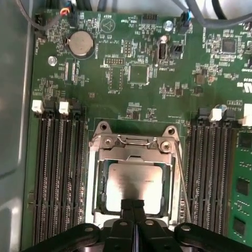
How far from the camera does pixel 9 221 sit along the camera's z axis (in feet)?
0.522

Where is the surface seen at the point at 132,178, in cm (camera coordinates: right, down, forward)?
(0.6, 4.1, 16.4)

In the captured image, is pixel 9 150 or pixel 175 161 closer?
pixel 9 150

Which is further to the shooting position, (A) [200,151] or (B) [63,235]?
(A) [200,151]

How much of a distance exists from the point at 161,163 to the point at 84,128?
0.069m

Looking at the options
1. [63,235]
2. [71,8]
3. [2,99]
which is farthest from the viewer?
[71,8]

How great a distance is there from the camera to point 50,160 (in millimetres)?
169

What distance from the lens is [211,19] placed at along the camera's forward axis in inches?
6.76

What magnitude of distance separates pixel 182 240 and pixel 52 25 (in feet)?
0.554

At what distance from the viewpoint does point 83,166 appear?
0.169 meters

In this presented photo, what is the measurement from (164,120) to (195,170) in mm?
48

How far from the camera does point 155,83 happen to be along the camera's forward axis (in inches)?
6.84

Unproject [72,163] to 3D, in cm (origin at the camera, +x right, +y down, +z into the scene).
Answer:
(-4.4, 3.1, 16.9)

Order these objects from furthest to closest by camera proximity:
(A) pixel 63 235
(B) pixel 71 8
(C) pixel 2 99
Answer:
(B) pixel 71 8 > (C) pixel 2 99 > (A) pixel 63 235

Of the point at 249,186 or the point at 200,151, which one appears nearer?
the point at 249,186

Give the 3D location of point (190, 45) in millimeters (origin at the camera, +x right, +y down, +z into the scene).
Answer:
(54, -67, 175)

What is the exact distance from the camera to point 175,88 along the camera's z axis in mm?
174

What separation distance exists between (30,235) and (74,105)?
11.5 centimetres

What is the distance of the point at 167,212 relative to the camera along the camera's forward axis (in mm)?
167

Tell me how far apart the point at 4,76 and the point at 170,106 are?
0.125 meters

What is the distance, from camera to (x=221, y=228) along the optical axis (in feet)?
0.556

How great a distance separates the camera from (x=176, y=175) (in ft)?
0.560

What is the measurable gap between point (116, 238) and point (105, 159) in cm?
7.8
